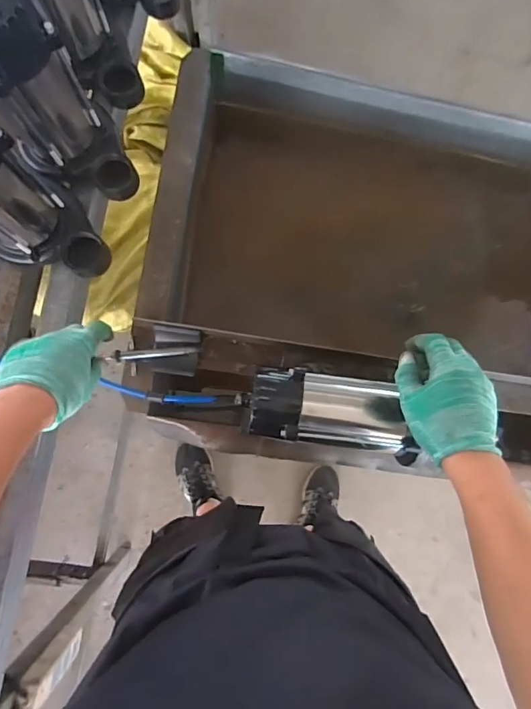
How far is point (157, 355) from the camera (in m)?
0.577
